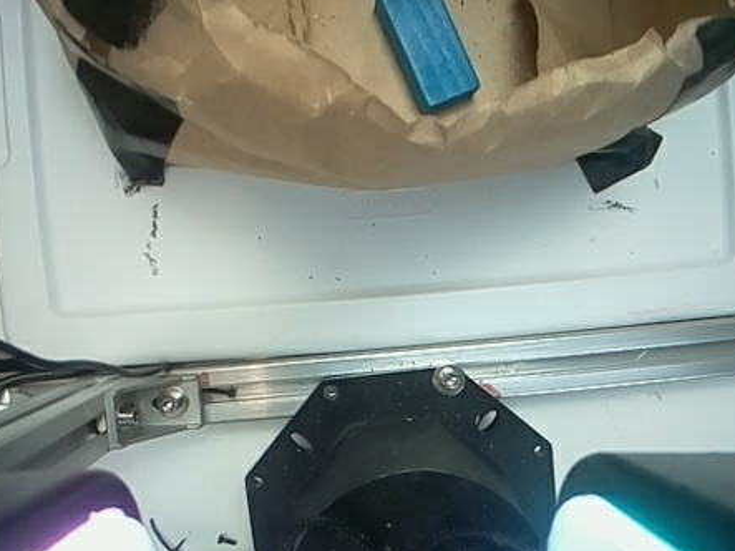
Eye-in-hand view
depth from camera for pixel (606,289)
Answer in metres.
0.292
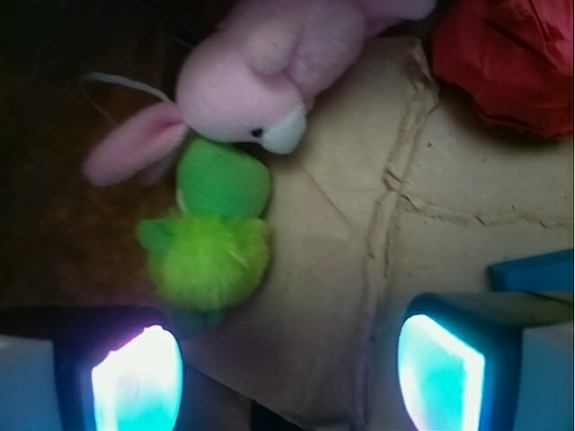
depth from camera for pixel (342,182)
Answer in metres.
0.123
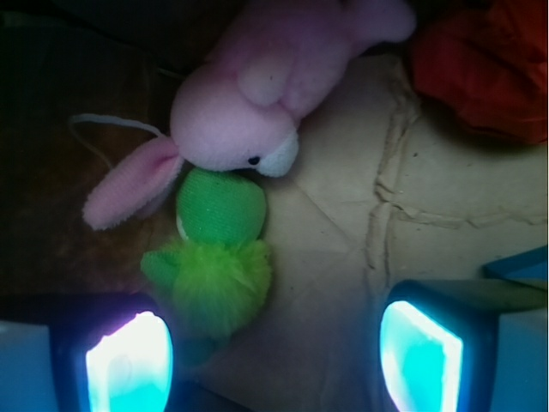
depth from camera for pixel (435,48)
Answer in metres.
0.083
